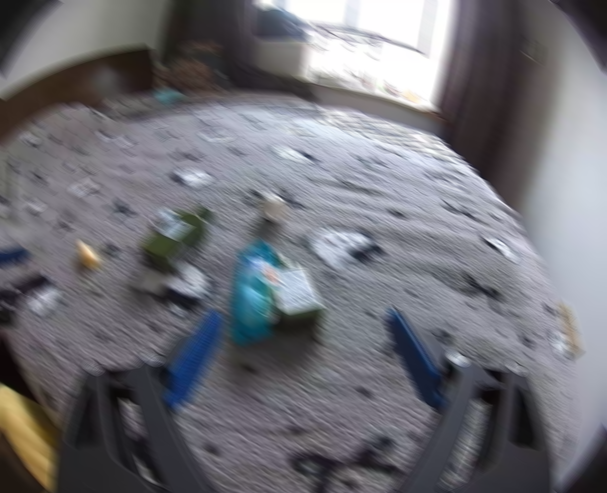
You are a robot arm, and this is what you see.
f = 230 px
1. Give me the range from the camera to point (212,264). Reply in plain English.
The distance from the camera to point (212,264) comes out to 0.25 meters.
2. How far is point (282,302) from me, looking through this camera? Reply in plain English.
The distance from the camera to point (282,302) is 0.20 meters.
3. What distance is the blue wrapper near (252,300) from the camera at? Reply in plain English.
From where the picture was taken, the blue wrapper near (252,300) is about 0.19 meters away.
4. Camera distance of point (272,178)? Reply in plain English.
The distance between the lens and point (272,178) is 0.41 meters.
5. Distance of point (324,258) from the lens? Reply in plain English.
Point (324,258) appears at a camera distance of 0.28 meters.
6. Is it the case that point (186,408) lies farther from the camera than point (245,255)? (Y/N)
N.
